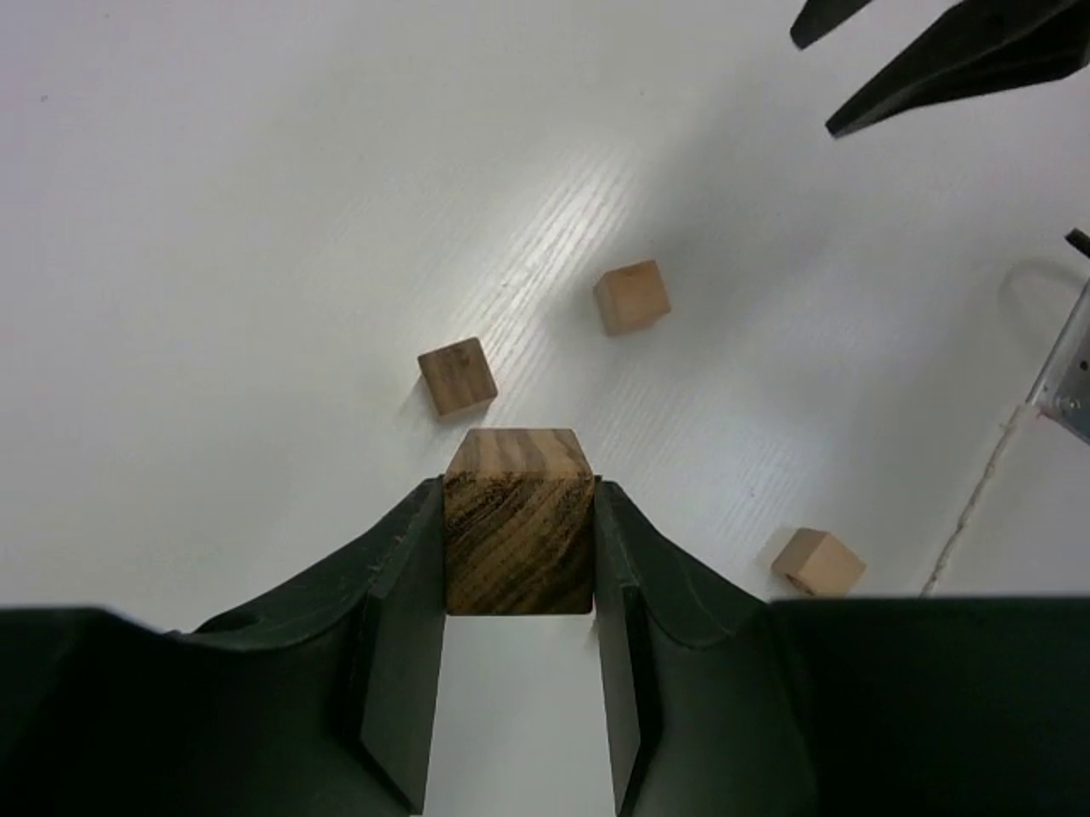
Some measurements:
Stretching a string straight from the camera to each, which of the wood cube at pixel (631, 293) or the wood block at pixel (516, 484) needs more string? The wood cube.
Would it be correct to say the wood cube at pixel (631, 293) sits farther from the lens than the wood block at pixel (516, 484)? Yes.
